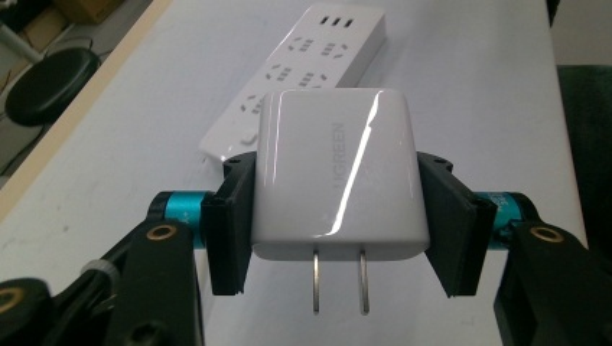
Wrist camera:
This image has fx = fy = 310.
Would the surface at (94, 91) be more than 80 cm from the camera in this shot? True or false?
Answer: False
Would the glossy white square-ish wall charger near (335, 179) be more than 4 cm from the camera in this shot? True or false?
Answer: True
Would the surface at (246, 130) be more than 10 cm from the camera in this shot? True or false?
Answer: True
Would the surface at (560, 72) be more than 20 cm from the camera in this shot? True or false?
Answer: True
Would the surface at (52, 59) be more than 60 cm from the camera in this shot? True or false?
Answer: True
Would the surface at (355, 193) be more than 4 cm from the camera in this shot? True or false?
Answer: True
